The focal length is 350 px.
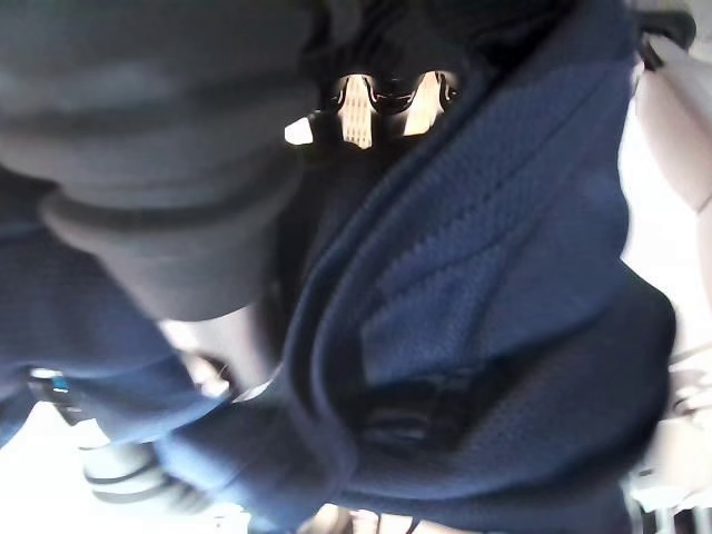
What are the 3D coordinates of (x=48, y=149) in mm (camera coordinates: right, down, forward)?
(-72, -33, 87)

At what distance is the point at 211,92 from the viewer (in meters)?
0.09

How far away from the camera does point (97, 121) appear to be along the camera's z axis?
0.272 ft

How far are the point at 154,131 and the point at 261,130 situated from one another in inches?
1.10

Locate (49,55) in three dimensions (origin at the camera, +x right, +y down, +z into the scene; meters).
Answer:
(-0.059, -0.047, 0.071)

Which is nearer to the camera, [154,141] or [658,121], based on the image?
[154,141]

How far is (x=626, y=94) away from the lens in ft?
0.32

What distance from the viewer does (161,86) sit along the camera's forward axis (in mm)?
81

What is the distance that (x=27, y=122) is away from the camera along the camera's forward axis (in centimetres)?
8.2

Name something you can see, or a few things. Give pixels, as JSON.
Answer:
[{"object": "cloth", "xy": [478, 278]}]

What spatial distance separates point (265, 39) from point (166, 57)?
0.082 feet

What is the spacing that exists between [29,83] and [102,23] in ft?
0.07

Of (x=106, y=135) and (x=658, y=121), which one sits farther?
(x=658, y=121)

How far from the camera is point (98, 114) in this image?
8.2 cm

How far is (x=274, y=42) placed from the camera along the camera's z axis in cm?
8.8

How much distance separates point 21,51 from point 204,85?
0.115 feet

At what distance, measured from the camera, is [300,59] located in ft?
0.32
